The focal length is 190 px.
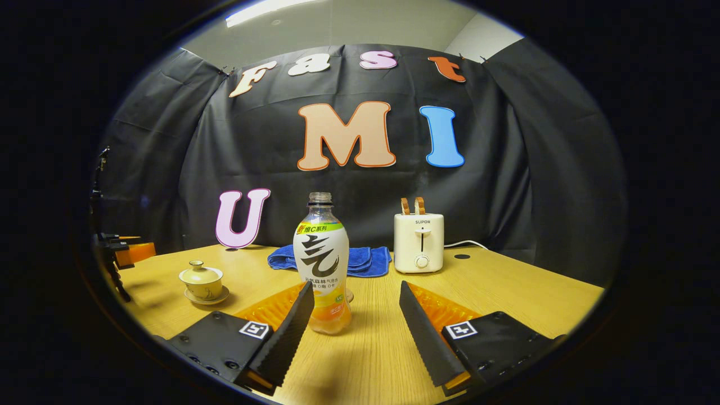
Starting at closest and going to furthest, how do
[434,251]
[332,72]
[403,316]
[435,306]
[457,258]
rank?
[435,306]
[403,316]
[434,251]
[457,258]
[332,72]

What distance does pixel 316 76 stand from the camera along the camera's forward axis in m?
0.62

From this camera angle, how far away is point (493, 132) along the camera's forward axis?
21.04 inches

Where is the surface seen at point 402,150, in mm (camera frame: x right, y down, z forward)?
(149, -229, 604)

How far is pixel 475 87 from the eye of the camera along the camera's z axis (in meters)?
0.55

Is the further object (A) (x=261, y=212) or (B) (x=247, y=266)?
(A) (x=261, y=212)

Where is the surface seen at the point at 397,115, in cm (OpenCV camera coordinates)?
(14.2, -39.4, 59.7)

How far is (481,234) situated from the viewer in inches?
22.12

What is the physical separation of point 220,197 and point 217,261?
0.41 m

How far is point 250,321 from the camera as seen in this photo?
0.06 meters

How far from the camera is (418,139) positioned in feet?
1.95

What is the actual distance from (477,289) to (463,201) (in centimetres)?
39.2

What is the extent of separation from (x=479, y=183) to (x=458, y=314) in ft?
2.07

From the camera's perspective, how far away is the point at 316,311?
0.560 ft

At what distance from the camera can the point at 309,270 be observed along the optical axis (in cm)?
16.4

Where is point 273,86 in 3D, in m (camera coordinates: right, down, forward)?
(-0.441, -0.694, 0.648)

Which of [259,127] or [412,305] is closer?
[412,305]

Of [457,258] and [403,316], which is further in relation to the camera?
[457,258]

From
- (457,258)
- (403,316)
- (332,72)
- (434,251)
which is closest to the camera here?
(403,316)

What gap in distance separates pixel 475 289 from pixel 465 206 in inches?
15.16

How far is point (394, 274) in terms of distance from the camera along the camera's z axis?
0.41m

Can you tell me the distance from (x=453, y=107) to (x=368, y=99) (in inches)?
14.07

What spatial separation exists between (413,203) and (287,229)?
1.594 feet
